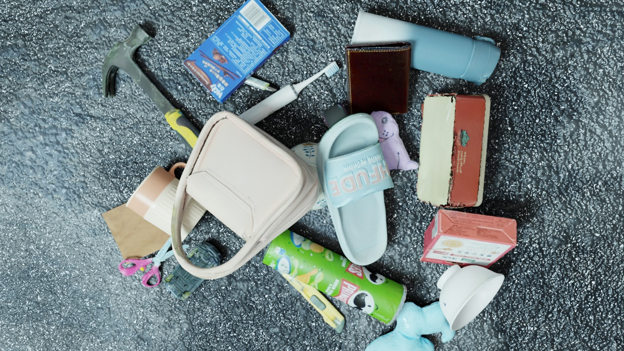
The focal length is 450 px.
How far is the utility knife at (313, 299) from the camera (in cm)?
77.9
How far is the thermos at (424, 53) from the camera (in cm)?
67.9
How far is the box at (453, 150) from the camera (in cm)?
67.6
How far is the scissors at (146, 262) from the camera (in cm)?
78.0
